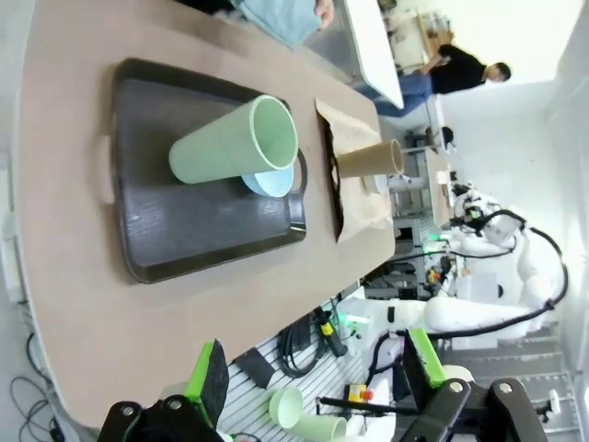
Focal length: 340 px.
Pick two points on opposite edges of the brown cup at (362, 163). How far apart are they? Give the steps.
True span ≈ 17.0 cm
Opposite edges: (339, 168), (402, 155)
Apparent span = √((402 − 339)² + (168 − 155)²) = 64 px
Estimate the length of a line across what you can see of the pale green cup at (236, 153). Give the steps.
True span ≈ 7.3 cm
Opposite edges: (218, 119), (248, 174)
Apparent span = √((248 − 218)² + (174 − 119)²) = 63 px
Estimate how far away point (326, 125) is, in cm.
84.9
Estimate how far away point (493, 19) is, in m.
3.652
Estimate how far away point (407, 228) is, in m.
2.877
